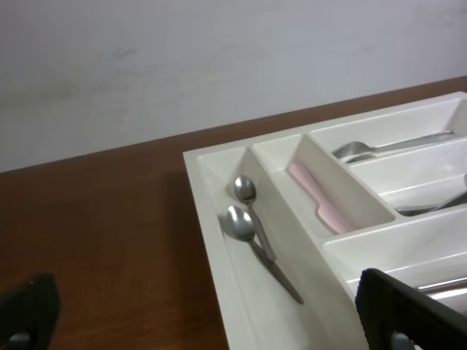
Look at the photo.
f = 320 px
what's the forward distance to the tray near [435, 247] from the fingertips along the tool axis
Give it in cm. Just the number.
15.9
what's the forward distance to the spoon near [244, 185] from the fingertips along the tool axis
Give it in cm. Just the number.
28.6
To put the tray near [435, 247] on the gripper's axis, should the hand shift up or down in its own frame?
down
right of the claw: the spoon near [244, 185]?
yes
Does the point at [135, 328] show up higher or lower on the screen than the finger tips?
lower
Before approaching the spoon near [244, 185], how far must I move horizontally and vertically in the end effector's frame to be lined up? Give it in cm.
right by 4.4 / down by 11.6
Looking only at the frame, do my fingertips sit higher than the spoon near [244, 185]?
no
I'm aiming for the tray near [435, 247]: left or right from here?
right
